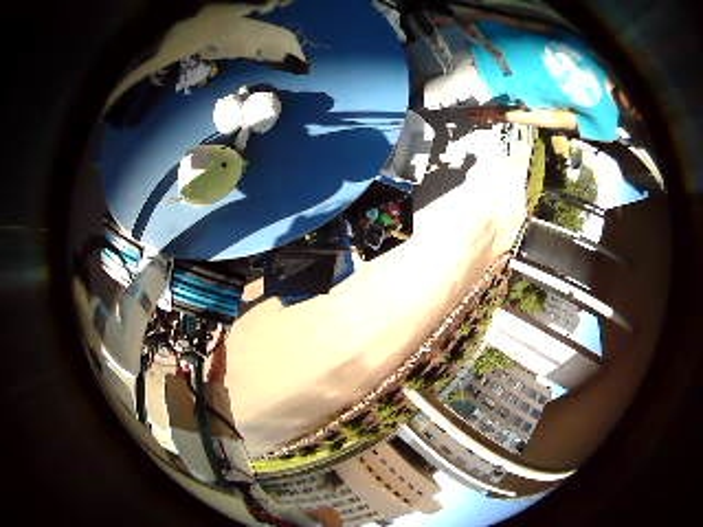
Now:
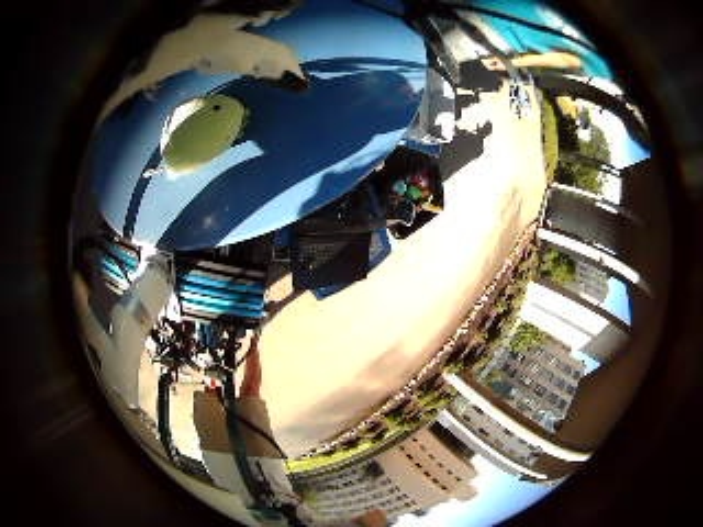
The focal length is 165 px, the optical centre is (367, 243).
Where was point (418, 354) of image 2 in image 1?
[379, 368]
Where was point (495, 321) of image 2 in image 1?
[458, 343]
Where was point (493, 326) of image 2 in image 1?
[456, 347]
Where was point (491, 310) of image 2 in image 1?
[455, 332]
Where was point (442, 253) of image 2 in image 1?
[409, 274]
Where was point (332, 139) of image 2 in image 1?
[306, 190]
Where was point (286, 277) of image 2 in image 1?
[258, 281]
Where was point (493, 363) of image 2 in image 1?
[456, 383]
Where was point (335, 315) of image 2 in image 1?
[299, 321]
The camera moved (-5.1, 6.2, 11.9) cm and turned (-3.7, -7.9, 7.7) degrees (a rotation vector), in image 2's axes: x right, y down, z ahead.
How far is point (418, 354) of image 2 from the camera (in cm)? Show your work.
Same point in image 1: (379, 368)
Lens distortion: too large to triangulate
Depth by eye ~ 277.1 cm
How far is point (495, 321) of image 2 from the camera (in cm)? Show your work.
Same point in image 1: (458, 343)
Lens distortion: too large to triangulate
Depth by eye ~ 427.1 cm
